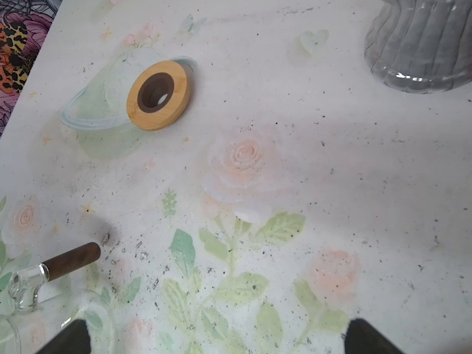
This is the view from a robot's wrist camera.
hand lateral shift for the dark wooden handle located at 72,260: 6 in to the left
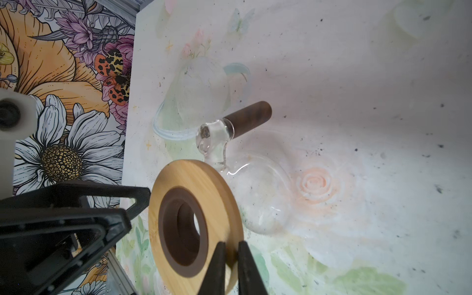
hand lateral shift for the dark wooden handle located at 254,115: 1 in to the right
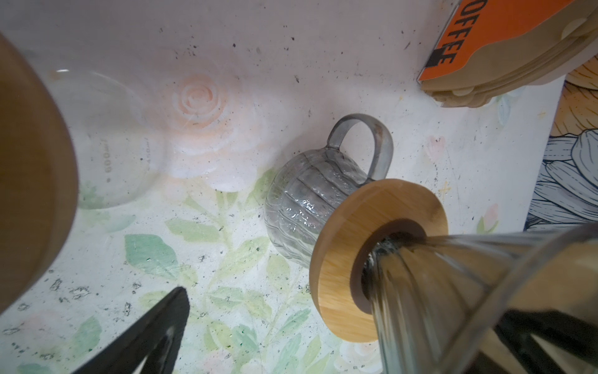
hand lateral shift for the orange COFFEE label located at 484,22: 7 in to the right
